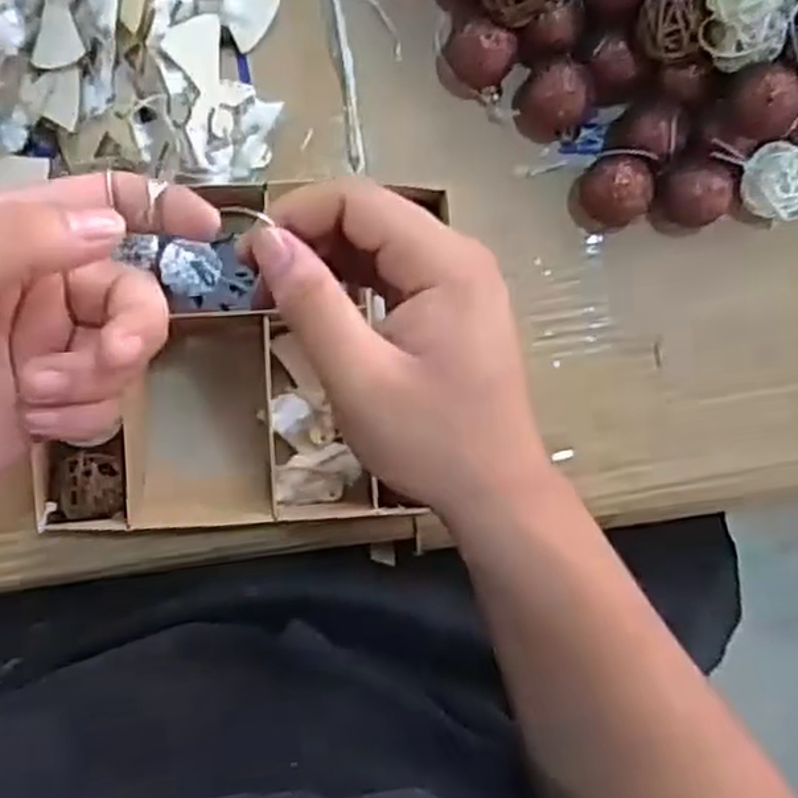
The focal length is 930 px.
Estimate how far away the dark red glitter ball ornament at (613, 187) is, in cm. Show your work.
Opposite edges: (573, 192), (655, 192)
Actual size: about 4.4 cm
Size in the image = 655 - 573 = 82 px
Distance = focal length * actual size / size in the image = 930 * 4.4 / 82 = 49.9 cm
